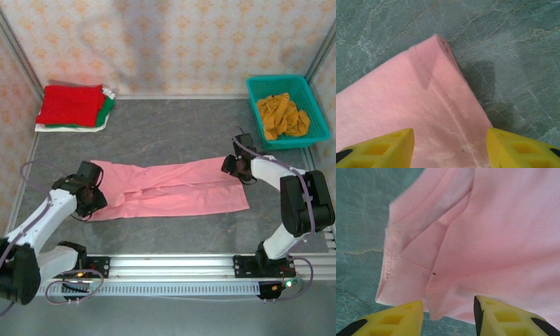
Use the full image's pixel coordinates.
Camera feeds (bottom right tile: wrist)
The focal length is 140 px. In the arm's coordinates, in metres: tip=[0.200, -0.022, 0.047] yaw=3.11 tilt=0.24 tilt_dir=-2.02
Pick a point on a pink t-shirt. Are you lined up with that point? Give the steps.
Pink t-shirt: pixel (493, 237)
Going straight down, the gripper lands at: (444, 280)
Gap right in the image ≈ 0.045 m
Gap up in the image ≈ 0.038 m
Image right, in the arm's axes = (cos(yaw), sin(yaw)) = (cos(3.11), sin(3.11)) = (-1.000, 0.032)
Image up, in the arm's axes = (-sin(yaw), cos(yaw)) = (-0.032, -1.000)
Move = gap right * image right + gap up * image up = 0.045 * (-1.000, 0.032) + 0.038 * (-0.032, -1.000) = (-0.046, -0.037) m
Goal = tip + move = (0.200, -0.022) + (-0.046, -0.037) = (0.154, -0.059) m
Distance to move = sqrt((-0.046)^2 + (-0.037)^2) = 0.059 m
Lined up (within 0.02 m)? 0.059 >= 0.02, so no
